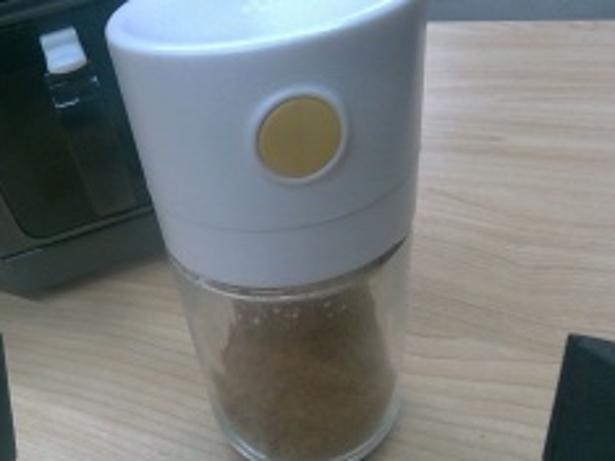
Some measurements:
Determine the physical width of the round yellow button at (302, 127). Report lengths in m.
0.014 m

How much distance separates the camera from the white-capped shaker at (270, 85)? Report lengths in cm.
8.7 cm

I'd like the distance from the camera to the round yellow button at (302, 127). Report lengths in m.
0.091 m

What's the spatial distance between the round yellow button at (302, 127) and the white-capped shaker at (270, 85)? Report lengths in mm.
9 mm

